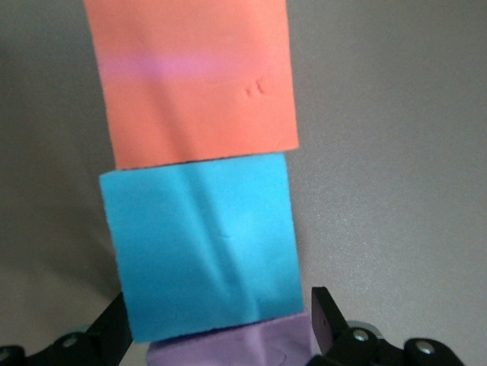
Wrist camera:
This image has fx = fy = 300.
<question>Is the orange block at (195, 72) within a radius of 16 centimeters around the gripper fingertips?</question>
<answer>yep</answer>
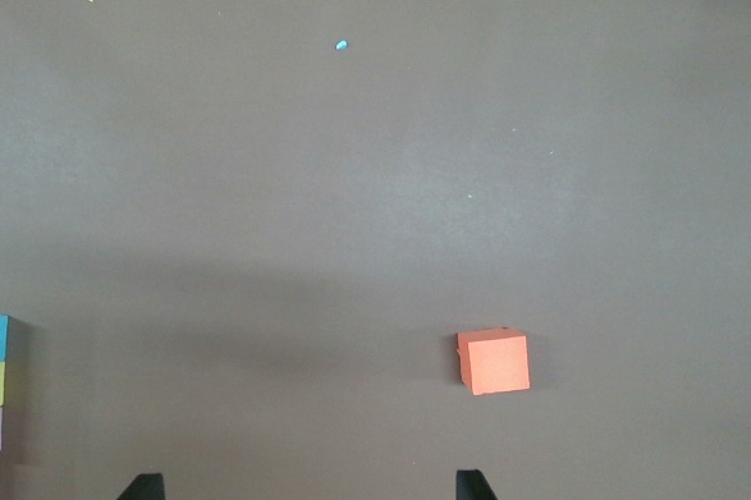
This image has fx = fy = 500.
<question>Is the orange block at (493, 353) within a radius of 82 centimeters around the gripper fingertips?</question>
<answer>yep</answer>
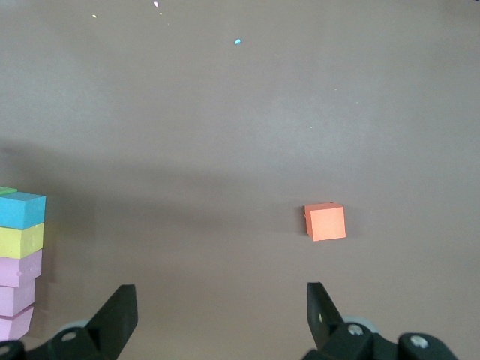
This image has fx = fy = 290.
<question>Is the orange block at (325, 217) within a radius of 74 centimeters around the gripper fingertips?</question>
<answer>yep</answer>
